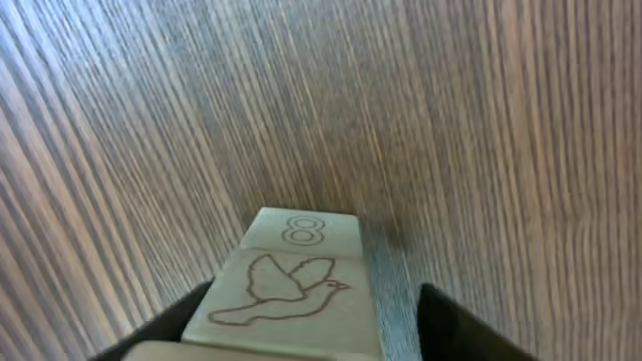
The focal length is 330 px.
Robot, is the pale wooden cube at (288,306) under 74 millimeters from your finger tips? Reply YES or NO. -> YES.
